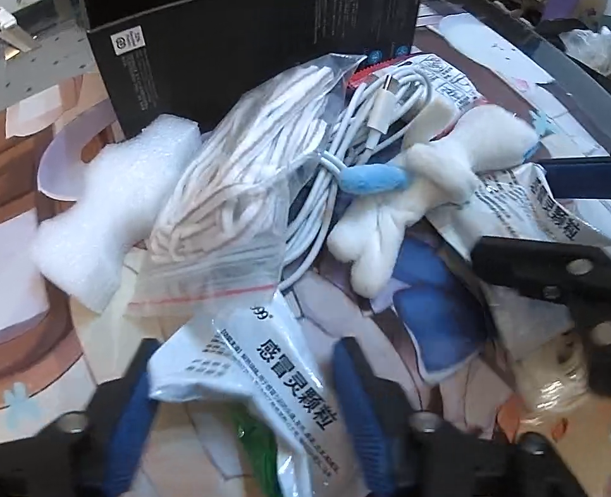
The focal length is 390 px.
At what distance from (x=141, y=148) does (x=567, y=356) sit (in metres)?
0.189

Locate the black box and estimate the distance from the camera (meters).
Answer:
(252,15), 0.145 meters

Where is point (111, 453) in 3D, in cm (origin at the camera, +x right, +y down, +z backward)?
(-3.9, 4.3, -6.5)

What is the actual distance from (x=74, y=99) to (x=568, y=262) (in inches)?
10.54

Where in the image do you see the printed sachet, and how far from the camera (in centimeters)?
[284,395], 10.8 centimeters

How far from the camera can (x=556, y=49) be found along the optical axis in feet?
0.965

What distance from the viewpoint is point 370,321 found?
0.456ft

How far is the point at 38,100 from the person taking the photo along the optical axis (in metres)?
0.205

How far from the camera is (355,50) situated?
19.0 cm

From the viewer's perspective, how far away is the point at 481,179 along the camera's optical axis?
0.150 meters

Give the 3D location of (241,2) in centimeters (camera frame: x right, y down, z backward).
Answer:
(-2.3, -10.3, -13.8)

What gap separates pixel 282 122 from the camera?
0.438 feet

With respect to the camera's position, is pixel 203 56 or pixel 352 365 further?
pixel 203 56

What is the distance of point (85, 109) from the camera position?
197 mm

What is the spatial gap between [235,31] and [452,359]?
0.158 metres

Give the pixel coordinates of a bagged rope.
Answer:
(233, 180)

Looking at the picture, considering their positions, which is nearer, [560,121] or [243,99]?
[243,99]

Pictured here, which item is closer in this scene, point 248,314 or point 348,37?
point 248,314

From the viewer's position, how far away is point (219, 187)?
11.3 centimetres

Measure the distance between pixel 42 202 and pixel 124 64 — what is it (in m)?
0.082
